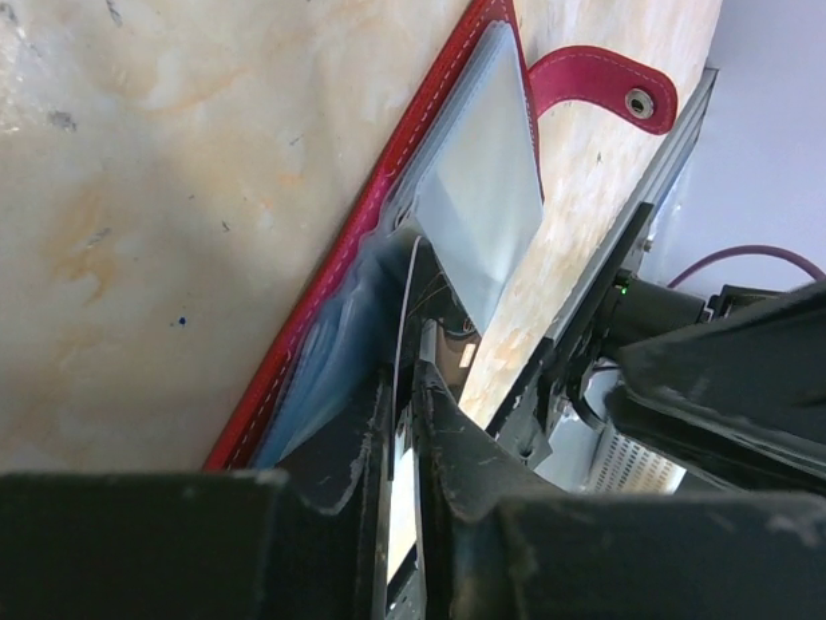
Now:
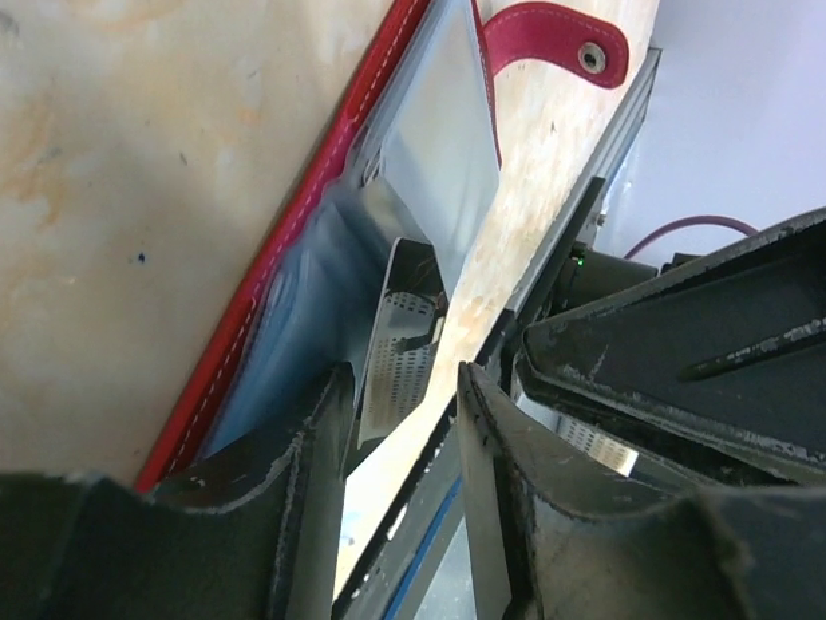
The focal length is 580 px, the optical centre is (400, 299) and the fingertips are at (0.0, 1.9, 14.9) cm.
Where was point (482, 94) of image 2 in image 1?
[525, 137]
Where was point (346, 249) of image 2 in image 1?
[382, 295]
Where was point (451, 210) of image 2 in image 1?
[487, 249]
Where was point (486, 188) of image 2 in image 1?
[526, 223]
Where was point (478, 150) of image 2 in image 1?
[519, 191]
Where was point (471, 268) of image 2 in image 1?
[510, 302]
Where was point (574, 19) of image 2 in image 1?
[623, 65]
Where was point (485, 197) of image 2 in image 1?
[525, 233]
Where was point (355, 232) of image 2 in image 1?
[391, 277]
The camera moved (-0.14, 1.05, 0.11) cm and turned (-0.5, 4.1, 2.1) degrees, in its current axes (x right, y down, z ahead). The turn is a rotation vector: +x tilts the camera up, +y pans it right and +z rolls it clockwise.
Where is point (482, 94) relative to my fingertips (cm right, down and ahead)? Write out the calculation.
In image 1: (525, 137)
Lens distortion: small
Without the rotation = (525, 137) rotated by (0.5, -4.1, -2.1) degrees = (476, 130)
Shift in y = 130 - 94 = 36 px
Pixels from centre = 130 - 299 = -169 px
Depth = (focal length × move down - pixels from centre × move ahead) / shift = (580 × 1.05 - (-169) × 0.11) / 36 = (609 - (-18.59)) / 36 = 627.59 / 36 = 17.4 cm
Right of the camera = (x - centre x) × depth / focal length = (482 - 400) × 17.4 / 580 = 2.5 cm
Down from the camera = (y - centre y) × depth / focal length = (94 - 299) × 17.4 / 580 = -6.1 cm
Offset = (right, down, depth) - fingertips = (2.5, -6.1, 17.4) - (0.0, 1.9, 14.9) = (2.5, -8.0, 2.5) cm
Between the fingers? no
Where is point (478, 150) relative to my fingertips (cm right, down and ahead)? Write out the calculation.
In image 1: (519, 191)
Lens distortion: small
Without the rotation = (519, 191) rotated by (0.5, -4.1, -2.1) degrees = (472, 184)
Shift in y = 184 - 150 = 34 px
Pixels from centre = 184 - 299 = -115 px
Depth = (focal length × move down - pixels from centre × move ahead) / shift = (580 × 1.05 - (-115) × 0.11) / 34 = (609 - (-12.65)) / 34 = 621.65 / 34 = 18.3 cm
Right of the camera = (x - centre x) × depth / focal length = (478 - 400) × 18.3 / 580 = 2.5 cm
Down from the camera = (y - centre y) × depth / focal length = (150 - 299) × 18.3 / 580 = -4.7 cm
Offset = (right, down, depth) - fingertips = (2.5, -4.7, 18.3) - (0.0, 1.9, 14.9) = (2.5, -6.6, 3.4) cm
Between the fingers? no
